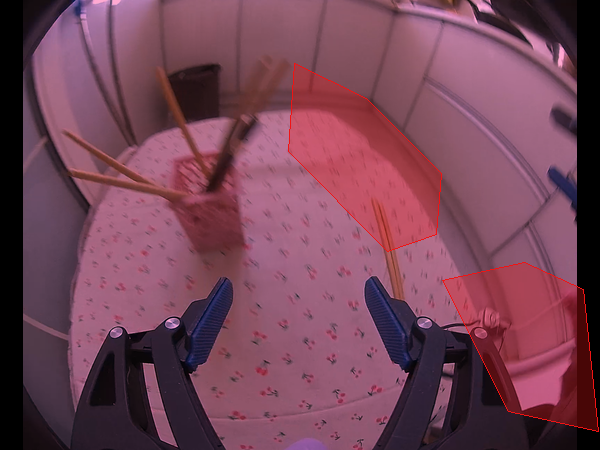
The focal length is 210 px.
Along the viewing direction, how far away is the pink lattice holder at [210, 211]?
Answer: 19.5 centimetres.
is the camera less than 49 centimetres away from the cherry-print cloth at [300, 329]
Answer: Yes.
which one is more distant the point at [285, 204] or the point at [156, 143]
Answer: The point at [156, 143].
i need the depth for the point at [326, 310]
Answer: 23.2 centimetres.
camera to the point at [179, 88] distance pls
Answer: 64.8 centimetres.
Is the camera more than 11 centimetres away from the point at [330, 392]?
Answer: Yes.
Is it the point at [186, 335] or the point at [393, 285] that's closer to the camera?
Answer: The point at [186, 335].
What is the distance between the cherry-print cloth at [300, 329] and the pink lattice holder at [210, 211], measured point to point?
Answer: 15.6 centimetres.
